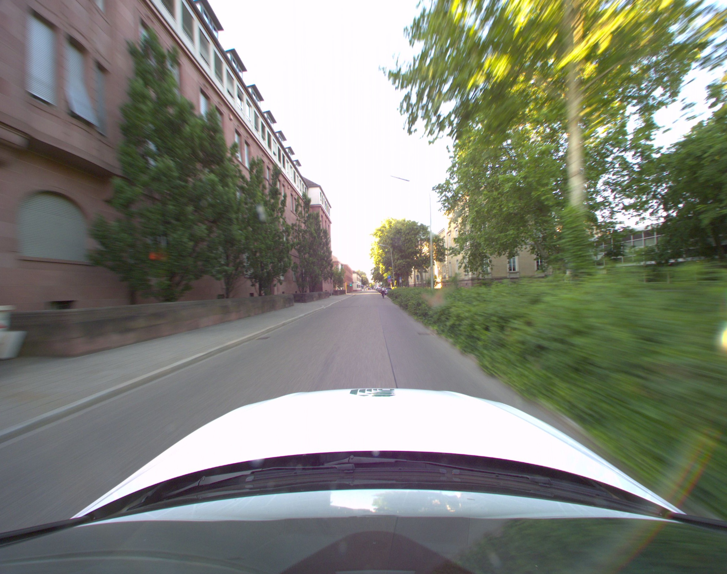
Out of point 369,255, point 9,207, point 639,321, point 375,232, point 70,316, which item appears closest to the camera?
point 639,321

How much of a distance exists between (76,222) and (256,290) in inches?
551

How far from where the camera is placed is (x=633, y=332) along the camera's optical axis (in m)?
3.22

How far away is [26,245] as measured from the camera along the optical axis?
7981 millimetres

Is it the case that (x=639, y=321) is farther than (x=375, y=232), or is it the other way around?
(x=375, y=232)

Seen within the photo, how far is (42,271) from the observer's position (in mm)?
8166

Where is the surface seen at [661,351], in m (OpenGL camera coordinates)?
(2.80, -0.62, -2.59)

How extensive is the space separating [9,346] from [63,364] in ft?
5.32

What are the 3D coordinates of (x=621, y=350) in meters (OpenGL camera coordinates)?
(2.82, -0.72, -3.03)

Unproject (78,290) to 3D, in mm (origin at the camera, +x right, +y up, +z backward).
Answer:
(-9774, -176, -9170)

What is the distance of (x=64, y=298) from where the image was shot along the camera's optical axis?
8718 millimetres

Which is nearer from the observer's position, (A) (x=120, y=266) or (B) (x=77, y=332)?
(B) (x=77, y=332)

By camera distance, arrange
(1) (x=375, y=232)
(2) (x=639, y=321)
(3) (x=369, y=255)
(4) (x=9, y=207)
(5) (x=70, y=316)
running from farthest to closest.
(3) (x=369, y=255) > (1) (x=375, y=232) > (4) (x=9, y=207) > (5) (x=70, y=316) > (2) (x=639, y=321)

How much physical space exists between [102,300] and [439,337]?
1205 cm

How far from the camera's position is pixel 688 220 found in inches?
1068

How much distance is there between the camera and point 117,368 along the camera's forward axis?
18.3ft

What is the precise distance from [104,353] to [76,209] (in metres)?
6.19

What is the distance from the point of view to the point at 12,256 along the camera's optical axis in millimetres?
7483

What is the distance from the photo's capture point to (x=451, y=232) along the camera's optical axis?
6146 centimetres

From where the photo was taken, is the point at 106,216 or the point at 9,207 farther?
the point at 106,216

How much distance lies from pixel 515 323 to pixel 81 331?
9633 millimetres

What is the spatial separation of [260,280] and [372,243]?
5506cm

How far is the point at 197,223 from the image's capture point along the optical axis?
10324 mm
